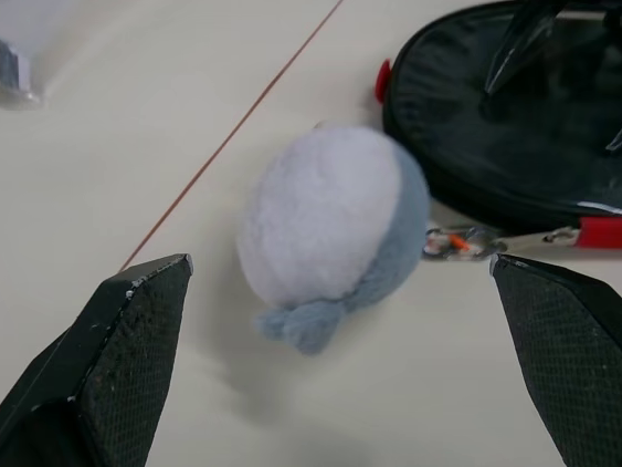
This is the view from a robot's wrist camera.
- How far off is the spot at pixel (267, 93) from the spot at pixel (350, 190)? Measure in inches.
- Approximately 6.3in.
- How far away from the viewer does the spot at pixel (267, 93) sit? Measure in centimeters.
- It's about 28.2cm away.
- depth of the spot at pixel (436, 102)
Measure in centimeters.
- It's roughly 24.4cm from the lens.
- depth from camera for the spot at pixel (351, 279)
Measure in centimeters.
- Close to 15.0cm.
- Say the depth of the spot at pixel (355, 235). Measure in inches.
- 5.8in from the camera.
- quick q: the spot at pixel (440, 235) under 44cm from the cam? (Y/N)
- Y
